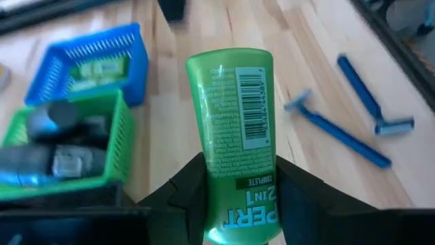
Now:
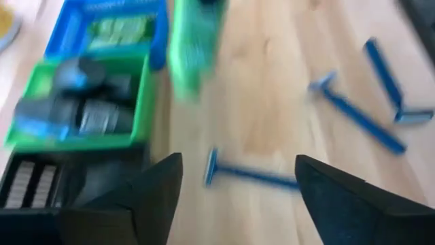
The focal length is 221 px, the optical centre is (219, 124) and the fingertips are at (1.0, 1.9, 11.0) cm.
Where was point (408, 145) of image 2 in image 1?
[392, 157]
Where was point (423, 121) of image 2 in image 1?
[406, 131]
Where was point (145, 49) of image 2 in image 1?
[118, 88]
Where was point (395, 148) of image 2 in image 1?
[380, 161]
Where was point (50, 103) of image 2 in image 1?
[19, 152]
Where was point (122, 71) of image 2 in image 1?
[97, 111]
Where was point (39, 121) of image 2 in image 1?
[8, 170]
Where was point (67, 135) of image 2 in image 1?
[39, 182]
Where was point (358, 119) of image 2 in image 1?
[339, 134]
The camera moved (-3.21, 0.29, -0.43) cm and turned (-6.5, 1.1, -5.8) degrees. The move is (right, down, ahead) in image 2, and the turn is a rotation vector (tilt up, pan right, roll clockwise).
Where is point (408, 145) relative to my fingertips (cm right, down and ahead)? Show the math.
Match in image 1: (392, 157)
Lens distortion: small
Corrected for the turn = (392, 157) rotated by (6.5, -1.1, 5.8) degrees = (380, 148)
Shift in x = 380 - 408 = -28 px
Pixels from centre = 380 - 219 = 161 px
Depth = (focal length * move right - pixels from centre * move ahead) / shift = (221 * (-3.21) - 161 * (-0.43)) / (-28) = (-709.41 - (-69.23)) / (-28) = -640.18 / (-28) = 22.9 cm
Right of the camera ~ 19.9 cm
Down from the camera ~ 2.2 cm
Offset = (right, down, depth) - fingertips = (19.9, 2.2, 22.9) - (1.0, 1.9, 11.0) = (18.9, 0.3, 11.9) cm
Would closing now pinch that exact spot? no
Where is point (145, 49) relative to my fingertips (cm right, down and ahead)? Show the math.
Match in image 1: (118, 88)
Lens distortion: small
Corrected for the turn = (118, 88) rotated by (6.5, -1.1, 5.8) degrees = (115, 50)
Shift in x = 115 - 145 = -30 px
Pixels from centre = 115 - 219 = -104 px
Depth = (focal length * move right - pixels from centre * move ahead) / shift = (221 * (-3.21) - (-104) * (-0.43)) / (-30) = (-709.41 - 44.72) / (-30) = -754.13 / (-30) = 25.1 cm
Right of the camera = (x - centre x) * depth / focal length = (145 - 219) * 25.1 / 221 = -8.4 cm
Down from the camera = (y - centre y) * depth / focal length = (49 - 124) * 25.1 / 221 = -8.5 cm
Offset = (right, down, depth) - fingertips = (-8.4, -8.5, 25.1) - (1.0, 1.9, 11.0) = (-9.4, -10.4, 14.1) cm
Would closing now pinch that exact spot? no
